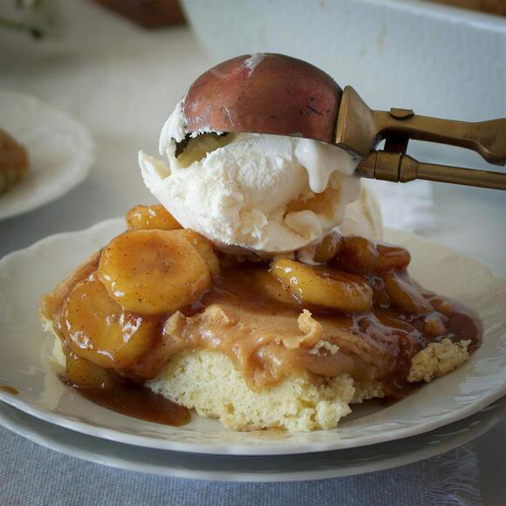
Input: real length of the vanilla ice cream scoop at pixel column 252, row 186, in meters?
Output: 0.07
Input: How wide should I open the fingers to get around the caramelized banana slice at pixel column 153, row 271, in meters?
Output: 0.04
